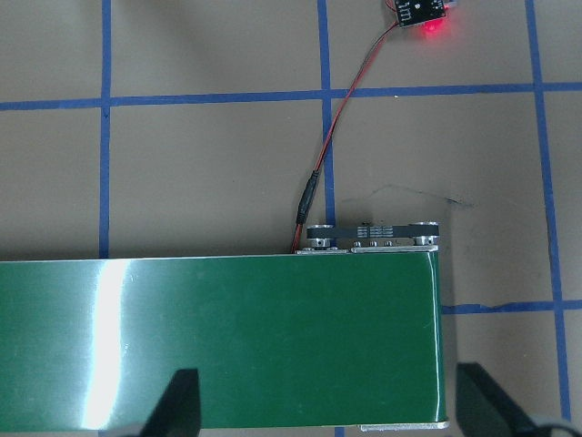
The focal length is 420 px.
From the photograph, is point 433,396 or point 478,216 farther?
point 478,216

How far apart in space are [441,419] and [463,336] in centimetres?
10.5

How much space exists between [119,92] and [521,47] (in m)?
0.450

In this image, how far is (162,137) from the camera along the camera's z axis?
18.08 inches

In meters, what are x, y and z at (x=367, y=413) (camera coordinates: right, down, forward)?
(0.064, 0.172, 0.368)

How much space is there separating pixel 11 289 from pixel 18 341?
0.047 metres

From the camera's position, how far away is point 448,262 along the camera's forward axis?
0.449 meters

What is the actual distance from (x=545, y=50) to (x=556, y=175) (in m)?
0.142

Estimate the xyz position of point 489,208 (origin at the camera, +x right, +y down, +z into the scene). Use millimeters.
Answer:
(211, -10, 454)

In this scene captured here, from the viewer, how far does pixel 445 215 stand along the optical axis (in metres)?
0.453

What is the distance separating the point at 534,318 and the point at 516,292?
1.25 inches

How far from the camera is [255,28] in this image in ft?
1.542

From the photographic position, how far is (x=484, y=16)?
47.2 cm

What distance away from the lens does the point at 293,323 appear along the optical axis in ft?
1.245

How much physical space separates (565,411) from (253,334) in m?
0.339

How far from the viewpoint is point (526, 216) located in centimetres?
45.3

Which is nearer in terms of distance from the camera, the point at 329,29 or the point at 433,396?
the point at 433,396

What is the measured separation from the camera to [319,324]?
14.92 inches

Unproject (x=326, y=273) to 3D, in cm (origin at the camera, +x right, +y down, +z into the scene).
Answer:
(2.9, 5.1, 38.2)

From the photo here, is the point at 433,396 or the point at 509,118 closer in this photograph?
the point at 433,396

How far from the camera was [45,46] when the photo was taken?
1.533 feet
